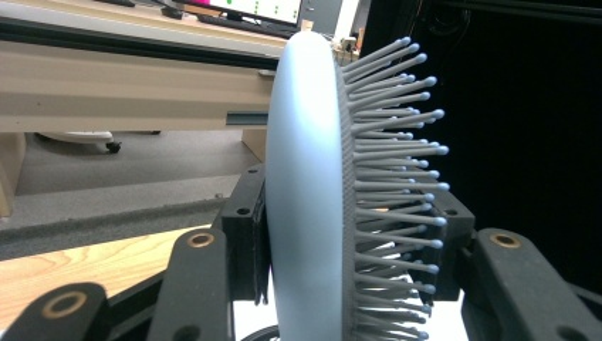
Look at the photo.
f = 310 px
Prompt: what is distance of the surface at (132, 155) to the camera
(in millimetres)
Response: 1627 millimetres

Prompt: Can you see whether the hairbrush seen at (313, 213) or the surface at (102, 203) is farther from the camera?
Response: the surface at (102, 203)

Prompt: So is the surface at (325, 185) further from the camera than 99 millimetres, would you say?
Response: no

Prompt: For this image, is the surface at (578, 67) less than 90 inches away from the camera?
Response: yes

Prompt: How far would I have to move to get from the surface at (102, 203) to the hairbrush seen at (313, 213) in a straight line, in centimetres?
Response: 144.5 centimetres

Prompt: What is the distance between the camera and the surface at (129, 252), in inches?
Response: 12.7 inches

